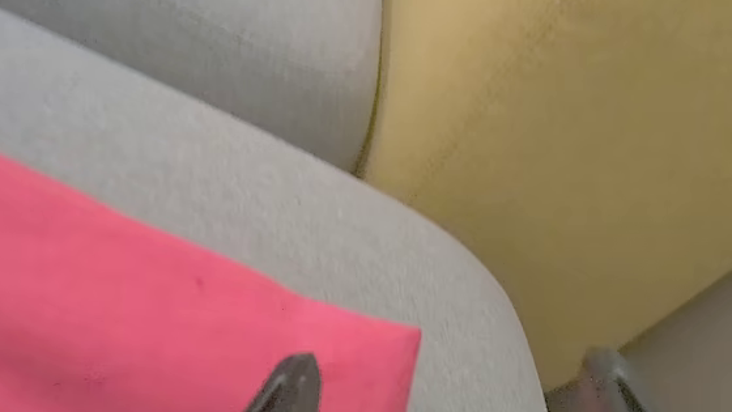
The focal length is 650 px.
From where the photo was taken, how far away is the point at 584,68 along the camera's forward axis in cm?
40.7

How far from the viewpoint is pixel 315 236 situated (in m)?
0.345

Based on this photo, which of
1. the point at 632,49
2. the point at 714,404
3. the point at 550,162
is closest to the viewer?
the point at 632,49

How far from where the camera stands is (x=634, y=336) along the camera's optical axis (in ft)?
1.813

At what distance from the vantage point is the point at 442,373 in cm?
31.4

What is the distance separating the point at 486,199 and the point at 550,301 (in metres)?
0.115

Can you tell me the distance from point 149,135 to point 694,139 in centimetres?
33.0

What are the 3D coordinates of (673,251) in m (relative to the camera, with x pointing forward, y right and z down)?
(0.479, 0.238, 0.033)

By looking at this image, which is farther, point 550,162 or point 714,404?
point 714,404

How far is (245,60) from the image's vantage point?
1.568 ft

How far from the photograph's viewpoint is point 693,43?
38.2 cm

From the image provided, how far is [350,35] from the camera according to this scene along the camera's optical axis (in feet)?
1.845

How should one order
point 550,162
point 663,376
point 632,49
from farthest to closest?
point 663,376 > point 550,162 > point 632,49

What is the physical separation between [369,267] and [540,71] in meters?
0.174

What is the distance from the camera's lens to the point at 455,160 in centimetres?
47.0

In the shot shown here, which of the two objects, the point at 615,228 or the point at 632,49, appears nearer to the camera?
the point at 632,49

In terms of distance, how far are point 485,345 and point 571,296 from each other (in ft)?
0.608

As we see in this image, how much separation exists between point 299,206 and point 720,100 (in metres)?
0.270

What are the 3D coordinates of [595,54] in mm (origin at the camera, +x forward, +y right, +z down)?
(400, 140, -92)

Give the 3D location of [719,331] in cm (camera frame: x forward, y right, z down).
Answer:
(51.9, 30.6, 10.5)

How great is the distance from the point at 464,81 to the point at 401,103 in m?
0.071

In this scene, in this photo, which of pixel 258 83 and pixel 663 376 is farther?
pixel 663 376

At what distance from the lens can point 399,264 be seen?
1.211 ft
